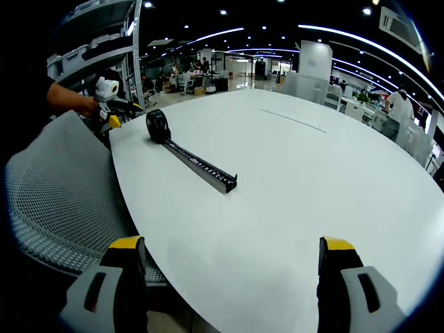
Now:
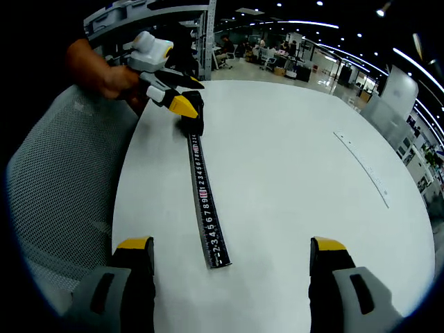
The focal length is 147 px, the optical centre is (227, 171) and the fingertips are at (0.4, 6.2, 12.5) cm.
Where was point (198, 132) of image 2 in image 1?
[167, 137]
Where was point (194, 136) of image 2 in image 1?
[166, 140]
